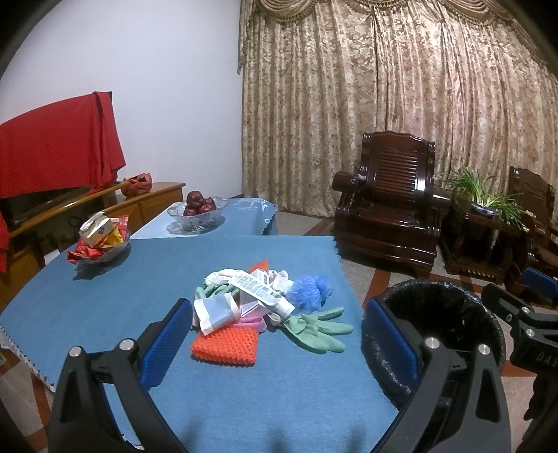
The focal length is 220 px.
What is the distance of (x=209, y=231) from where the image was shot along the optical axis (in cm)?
83.5

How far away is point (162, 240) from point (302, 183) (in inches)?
75.75

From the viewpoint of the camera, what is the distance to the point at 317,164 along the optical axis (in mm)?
2236

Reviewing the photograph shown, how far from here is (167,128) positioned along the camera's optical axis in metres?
1.639

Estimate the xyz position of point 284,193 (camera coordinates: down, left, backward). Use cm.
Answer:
(-52.3, -6.0, -254.6)

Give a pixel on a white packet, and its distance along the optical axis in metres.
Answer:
(216,312), 0.340 metres

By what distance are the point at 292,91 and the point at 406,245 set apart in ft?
6.512

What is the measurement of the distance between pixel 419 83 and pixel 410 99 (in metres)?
0.229

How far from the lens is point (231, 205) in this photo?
114.3cm

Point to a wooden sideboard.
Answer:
[139,202]

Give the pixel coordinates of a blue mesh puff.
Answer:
(311, 288)

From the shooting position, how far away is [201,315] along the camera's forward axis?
342mm

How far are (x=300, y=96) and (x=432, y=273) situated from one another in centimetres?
217.6

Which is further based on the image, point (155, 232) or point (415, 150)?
point (415, 150)

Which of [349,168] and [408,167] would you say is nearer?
[408,167]

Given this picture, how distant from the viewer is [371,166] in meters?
1.733

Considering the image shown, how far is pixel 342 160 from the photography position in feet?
6.869

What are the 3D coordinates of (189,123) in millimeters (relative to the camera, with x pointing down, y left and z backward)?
(-1174, 920, -1841)

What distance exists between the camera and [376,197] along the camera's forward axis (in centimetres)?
175.3

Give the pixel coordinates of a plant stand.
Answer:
(488,223)

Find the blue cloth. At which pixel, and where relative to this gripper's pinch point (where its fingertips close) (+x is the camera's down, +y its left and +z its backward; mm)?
[104, 296], offset (133, 489, -301)

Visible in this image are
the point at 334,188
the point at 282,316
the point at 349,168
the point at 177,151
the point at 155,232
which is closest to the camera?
the point at 282,316

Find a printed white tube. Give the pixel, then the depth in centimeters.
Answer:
(262, 287), 40.6 centimeters
